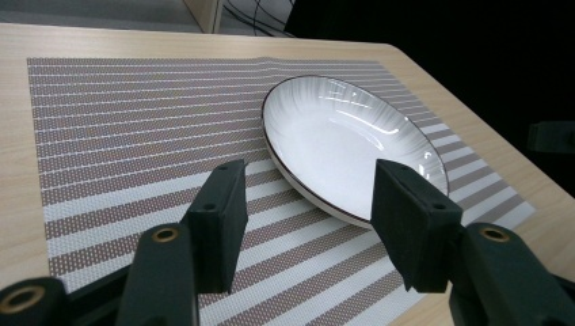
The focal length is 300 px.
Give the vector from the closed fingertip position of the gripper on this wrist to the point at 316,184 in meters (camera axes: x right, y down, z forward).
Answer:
(0.016, 0.011, 0.143)

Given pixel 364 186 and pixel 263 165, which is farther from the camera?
pixel 364 186

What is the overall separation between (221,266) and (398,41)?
1.380m

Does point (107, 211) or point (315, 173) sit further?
point (315, 173)

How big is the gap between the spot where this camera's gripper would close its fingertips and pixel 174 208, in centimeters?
12.3

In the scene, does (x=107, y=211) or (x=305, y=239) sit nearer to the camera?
(x=107, y=211)

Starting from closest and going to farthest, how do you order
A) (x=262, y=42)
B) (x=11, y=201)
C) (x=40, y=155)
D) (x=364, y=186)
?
(x=11, y=201) < (x=40, y=155) < (x=364, y=186) < (x=262, y=42)

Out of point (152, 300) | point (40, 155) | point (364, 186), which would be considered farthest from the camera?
point (364, 186)

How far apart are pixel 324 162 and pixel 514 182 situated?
277 millimetres

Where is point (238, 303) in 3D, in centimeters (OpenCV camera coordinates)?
(-2.9, 8.2, 17.2)

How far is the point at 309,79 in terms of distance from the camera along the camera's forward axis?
1.009 ft

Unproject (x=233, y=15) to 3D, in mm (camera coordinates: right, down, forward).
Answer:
(-357, -983, 1953)

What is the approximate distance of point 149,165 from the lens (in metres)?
0.215

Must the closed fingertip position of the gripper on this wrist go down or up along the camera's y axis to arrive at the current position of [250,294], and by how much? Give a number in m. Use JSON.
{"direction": "down", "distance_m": 0.072}

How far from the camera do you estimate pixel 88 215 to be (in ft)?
0.581

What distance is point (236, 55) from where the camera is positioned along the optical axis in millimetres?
355

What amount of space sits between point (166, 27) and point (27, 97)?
5.356 feet

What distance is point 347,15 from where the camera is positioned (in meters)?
1.425

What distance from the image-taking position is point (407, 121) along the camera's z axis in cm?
31.9

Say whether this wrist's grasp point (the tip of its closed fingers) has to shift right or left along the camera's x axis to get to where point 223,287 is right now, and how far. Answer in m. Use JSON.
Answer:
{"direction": "left", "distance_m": 0.026}

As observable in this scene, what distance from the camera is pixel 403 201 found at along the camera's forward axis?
3.20 inches

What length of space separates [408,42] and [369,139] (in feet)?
3.522

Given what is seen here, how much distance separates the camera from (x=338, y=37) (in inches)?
58.92

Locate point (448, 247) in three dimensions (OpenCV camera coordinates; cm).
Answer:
(3.9, 2.1, 7.2)

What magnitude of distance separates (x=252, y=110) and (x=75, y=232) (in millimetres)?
179

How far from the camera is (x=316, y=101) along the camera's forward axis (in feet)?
1.038

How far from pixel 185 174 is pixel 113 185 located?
47 millimetres
